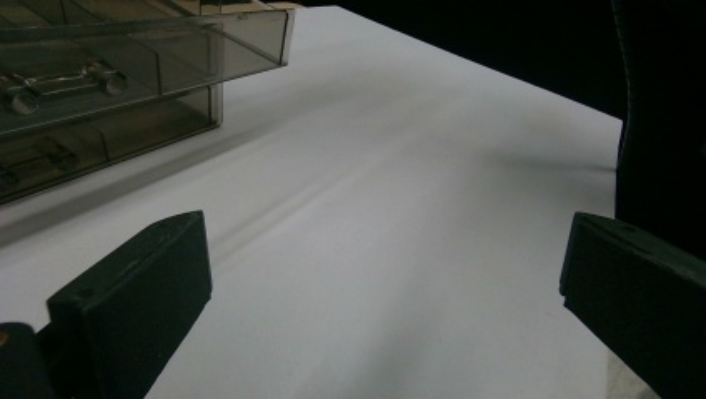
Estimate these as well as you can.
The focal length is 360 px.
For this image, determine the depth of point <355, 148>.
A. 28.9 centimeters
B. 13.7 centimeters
A
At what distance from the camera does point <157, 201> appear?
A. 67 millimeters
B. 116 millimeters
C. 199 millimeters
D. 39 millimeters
C
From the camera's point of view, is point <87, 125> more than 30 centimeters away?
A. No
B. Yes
A
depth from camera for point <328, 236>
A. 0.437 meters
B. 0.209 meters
B
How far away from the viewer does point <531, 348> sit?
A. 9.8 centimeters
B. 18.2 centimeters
B
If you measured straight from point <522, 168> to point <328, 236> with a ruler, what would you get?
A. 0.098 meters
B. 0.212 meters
B
